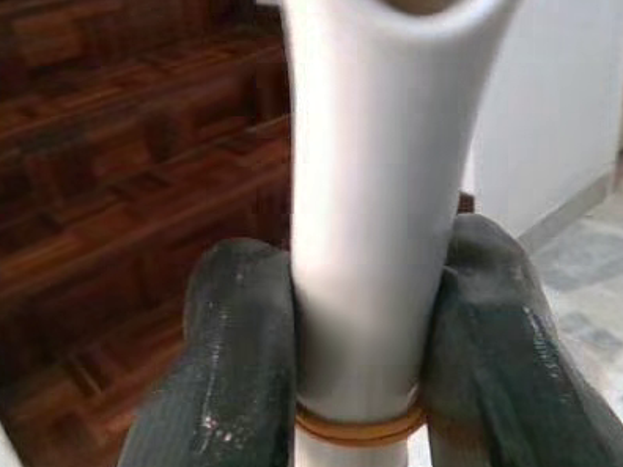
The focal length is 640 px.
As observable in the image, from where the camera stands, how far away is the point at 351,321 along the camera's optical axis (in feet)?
0.265

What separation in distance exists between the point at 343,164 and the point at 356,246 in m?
0.011

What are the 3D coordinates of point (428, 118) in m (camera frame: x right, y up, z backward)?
(0.012, 0.012, -0.065)

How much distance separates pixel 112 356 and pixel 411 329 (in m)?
0.984

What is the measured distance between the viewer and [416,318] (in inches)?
3.26

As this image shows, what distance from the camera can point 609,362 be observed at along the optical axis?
3.729 feet

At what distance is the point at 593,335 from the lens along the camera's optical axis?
3.949ft

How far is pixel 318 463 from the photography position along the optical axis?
98mm

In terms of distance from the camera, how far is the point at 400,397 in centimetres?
9.1

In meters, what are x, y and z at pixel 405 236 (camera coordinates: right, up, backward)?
(0.011, 0.000, -0.074)

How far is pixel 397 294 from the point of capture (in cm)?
7.9

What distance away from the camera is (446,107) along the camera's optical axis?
6.5 cm

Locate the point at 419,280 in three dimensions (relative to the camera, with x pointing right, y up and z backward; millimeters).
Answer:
(13, -6, -79)

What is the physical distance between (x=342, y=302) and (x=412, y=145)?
0.075ft

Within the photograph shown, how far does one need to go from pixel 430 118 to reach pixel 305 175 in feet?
0.051

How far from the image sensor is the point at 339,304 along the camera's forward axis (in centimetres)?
8.0
